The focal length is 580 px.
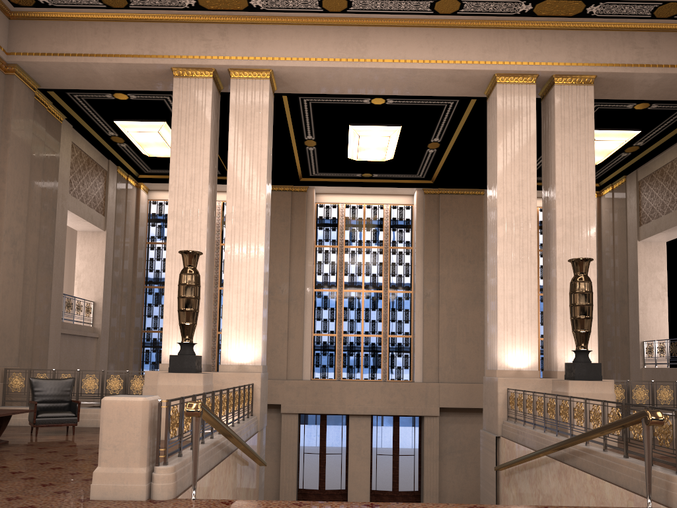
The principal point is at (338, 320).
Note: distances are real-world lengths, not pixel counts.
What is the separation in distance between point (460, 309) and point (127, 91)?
33.6 feet

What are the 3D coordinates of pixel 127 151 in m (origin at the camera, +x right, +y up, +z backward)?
(-5.44, 4.35, -14.99)

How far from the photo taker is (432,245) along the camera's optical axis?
17000 millimetres

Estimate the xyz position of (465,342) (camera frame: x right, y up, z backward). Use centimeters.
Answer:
(364, -63, -1674)

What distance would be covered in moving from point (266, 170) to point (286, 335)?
717 cm

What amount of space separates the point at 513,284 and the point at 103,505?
7.73 meters

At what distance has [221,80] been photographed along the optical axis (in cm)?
1081

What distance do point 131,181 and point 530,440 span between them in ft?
43.8

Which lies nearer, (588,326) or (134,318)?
(588,326)

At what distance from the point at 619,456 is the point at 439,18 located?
26.5 ft

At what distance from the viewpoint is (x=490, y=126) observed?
1077 centimetres

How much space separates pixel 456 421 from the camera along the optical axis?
1688cm

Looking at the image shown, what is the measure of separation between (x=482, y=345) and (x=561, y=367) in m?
6.73

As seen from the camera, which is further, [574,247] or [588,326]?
[574,247]

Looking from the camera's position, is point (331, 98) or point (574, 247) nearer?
point (574, 247)

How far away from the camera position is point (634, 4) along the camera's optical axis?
384 inches

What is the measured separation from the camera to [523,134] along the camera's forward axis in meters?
10.3

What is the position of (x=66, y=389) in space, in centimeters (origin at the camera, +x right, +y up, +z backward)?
(-423, -107, -906)

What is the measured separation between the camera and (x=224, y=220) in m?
17.7

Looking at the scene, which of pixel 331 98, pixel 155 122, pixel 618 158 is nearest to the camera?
pixel 331 98

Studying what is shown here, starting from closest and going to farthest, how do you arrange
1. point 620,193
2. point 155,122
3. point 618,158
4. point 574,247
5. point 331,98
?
point 574,247 < point 331,98 < point 155,122 < point 618,158 < point 620,193

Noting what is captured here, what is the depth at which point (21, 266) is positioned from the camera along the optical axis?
10758 mm

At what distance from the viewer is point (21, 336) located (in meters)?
11.0
